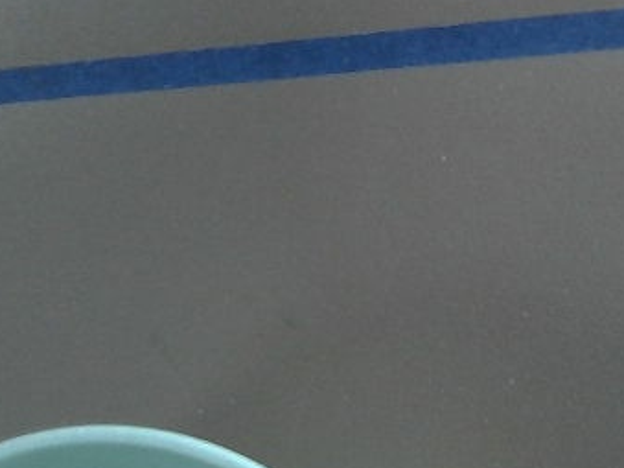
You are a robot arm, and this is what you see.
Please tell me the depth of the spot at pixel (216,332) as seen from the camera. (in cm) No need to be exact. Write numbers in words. twenty-one centimetres
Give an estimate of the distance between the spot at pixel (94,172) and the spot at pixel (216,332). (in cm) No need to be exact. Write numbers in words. five centimetres
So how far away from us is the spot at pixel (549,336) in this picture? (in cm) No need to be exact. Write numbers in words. nineteen centimetres
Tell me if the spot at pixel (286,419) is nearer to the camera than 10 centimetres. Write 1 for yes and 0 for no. 0
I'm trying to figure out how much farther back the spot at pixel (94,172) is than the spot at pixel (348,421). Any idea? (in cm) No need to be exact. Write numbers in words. three centimetres
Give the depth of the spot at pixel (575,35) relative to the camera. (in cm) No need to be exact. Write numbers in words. twenty centimetres
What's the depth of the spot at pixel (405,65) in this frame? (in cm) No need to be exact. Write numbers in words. twenty-one centimetres
